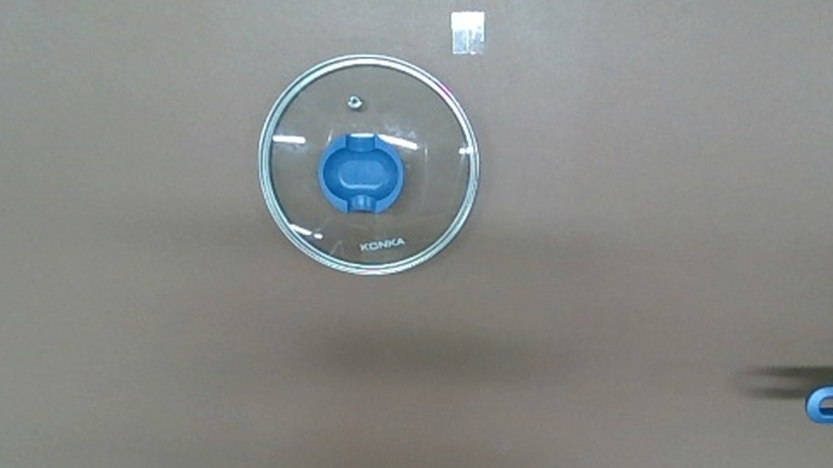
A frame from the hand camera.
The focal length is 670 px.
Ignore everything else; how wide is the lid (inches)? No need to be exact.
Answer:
7 inches
